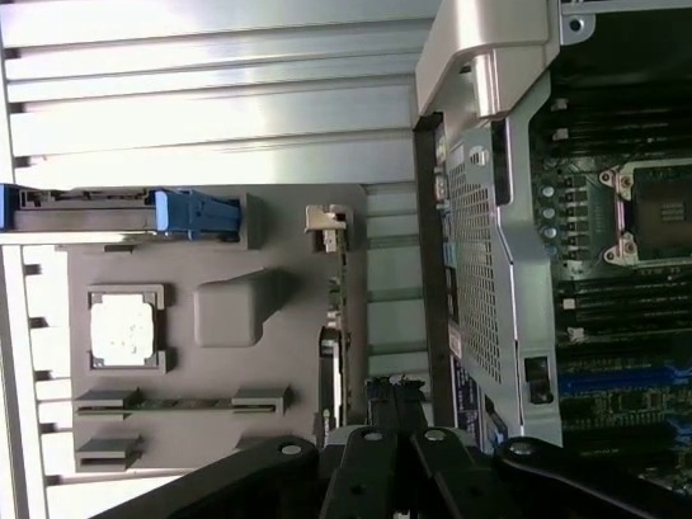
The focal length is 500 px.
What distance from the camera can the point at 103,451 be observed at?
0.353m

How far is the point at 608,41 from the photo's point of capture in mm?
240

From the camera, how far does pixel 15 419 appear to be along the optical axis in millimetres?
385

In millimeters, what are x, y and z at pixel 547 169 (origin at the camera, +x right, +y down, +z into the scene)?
(142, -64, 345)

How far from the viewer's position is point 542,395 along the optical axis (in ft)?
0.658

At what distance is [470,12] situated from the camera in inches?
7.87

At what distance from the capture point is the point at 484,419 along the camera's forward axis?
346 millimetres

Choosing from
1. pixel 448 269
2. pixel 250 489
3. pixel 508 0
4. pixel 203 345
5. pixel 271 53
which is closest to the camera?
pixel 250 489

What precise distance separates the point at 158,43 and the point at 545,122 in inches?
11.28

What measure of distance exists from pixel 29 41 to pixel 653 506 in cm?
45.6

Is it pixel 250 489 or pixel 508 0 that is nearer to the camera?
pixel 250 489

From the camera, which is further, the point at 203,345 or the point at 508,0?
the point at 203,345

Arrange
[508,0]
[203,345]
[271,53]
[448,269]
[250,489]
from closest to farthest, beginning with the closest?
[250,489] → [508,0] → [203,345] → [448,269] → [271,53]

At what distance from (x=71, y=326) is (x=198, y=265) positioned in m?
0.104

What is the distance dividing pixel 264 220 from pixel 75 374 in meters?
0.180

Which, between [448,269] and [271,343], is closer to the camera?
[448,269]

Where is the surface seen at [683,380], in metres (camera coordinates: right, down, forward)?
(0.235, 0.084, 0.336)

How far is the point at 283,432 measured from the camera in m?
0.373

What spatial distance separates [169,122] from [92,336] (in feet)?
0.538

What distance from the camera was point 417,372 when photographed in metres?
0.374

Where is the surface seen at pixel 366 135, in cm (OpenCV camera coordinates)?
(1.5, -9.2, 36.7)

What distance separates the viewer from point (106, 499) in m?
0.387

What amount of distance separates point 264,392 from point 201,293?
155 mm
